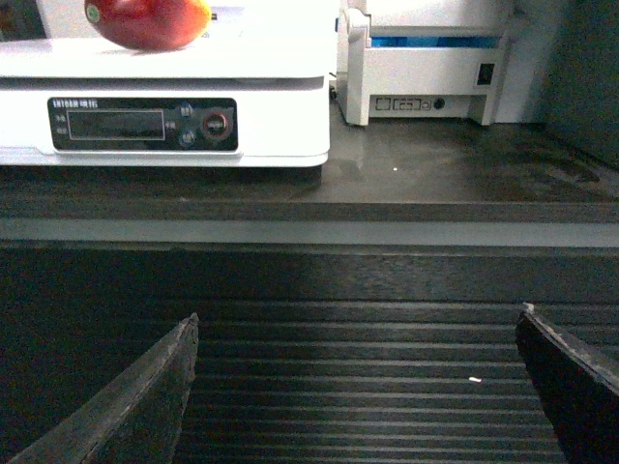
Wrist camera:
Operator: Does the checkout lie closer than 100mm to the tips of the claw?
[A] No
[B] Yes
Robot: A
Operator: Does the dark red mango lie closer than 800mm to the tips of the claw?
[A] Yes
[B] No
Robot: A
